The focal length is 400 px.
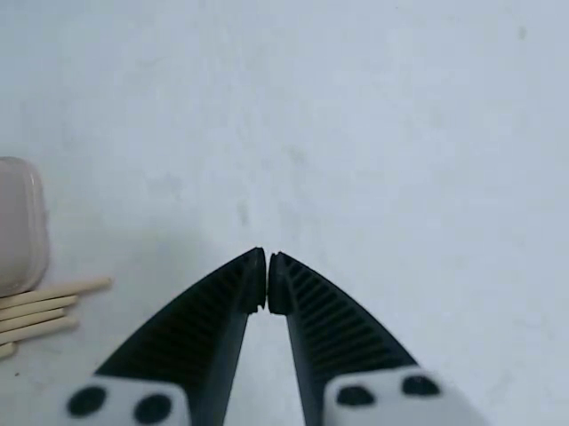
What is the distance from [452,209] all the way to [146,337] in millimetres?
161

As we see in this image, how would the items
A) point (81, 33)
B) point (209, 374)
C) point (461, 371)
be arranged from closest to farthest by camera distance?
1. point (209, 374)
2. point (461, 371)
3. point (81, 33)

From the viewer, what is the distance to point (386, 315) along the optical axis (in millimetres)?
196

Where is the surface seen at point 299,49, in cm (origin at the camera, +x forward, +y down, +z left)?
(21.7, -8.5, -1.0)

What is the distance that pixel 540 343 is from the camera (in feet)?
0.62

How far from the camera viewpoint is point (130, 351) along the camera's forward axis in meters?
0.09

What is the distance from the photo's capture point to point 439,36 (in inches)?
8.37

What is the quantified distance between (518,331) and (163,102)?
0.696ft

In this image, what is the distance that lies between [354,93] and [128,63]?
0.12 metres

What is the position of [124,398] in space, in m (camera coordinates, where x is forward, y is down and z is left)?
(0.075, 0.035, 0.028)

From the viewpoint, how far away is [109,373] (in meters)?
0.08

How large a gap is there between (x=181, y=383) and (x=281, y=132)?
0.499ft

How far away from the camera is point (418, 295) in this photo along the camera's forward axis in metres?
0.20

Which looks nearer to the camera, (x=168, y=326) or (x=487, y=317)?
(x=168, y=326)

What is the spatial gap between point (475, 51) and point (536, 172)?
6.9 cm

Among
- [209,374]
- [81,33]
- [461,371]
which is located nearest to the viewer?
[209,374]

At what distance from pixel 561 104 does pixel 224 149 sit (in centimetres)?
17.2

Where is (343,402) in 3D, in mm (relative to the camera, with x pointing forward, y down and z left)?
(75, 36, -12)

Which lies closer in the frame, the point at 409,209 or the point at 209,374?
the point at 209,374

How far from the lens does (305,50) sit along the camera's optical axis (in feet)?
0.71

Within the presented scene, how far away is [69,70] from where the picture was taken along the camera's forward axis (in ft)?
0.74

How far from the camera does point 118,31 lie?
22.6cm
